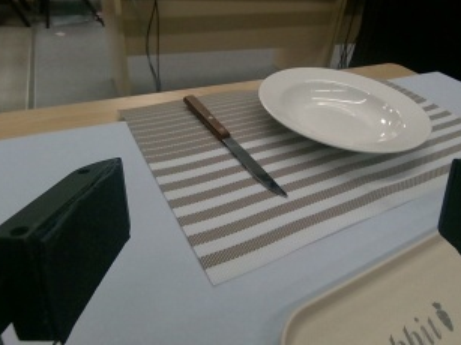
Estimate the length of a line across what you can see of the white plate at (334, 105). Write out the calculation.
Real span ≈ 20.6 cm
Edge pixels: (260, 89), (429, 131)
Apparent span = sqrt((429 - 260)^2 + (131 - 89)^2) = 174 px
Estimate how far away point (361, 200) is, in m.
0.317
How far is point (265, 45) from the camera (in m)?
1.755
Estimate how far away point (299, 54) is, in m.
1.874
